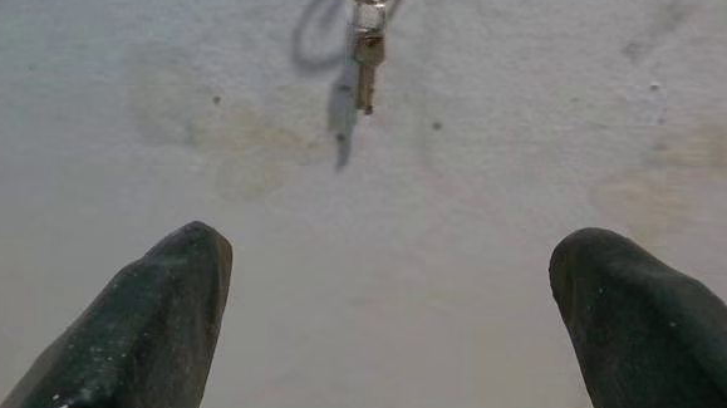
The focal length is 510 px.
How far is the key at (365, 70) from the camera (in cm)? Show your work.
Actual size ≈ 3.3 cm
Opposite edges: (359, 109), (373, 29)
Size in the image = sqrt((373 - 359)^2 + (109 - 29)^2) = 81 px
Depth = focal length * actual size / size in the image = 510 * 3.3 / 81 = 20.8 cm
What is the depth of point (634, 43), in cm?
19.4
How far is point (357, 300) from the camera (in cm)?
27.2
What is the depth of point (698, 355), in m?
0.06
